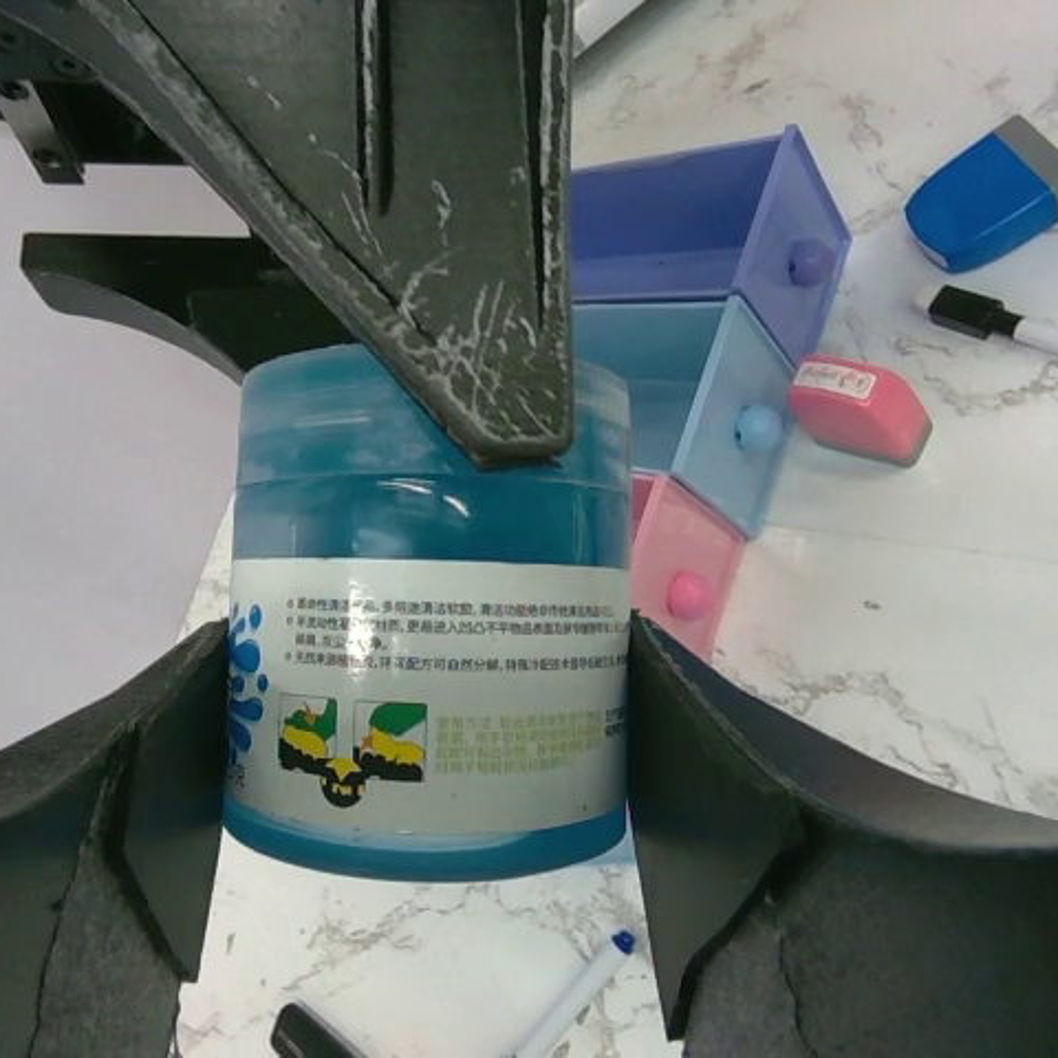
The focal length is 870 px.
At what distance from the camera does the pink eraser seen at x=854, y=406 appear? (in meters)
about 0.315 m
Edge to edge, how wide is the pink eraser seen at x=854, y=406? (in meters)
about 0.059 m
